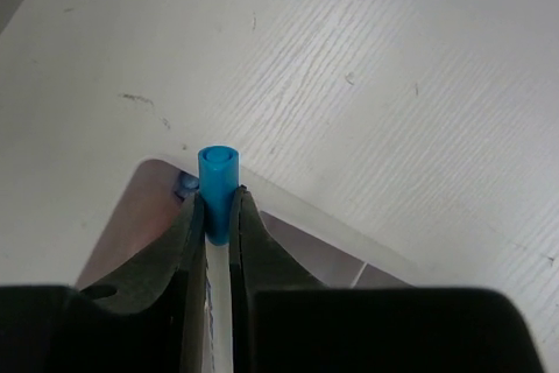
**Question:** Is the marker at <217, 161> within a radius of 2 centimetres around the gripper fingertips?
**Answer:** No

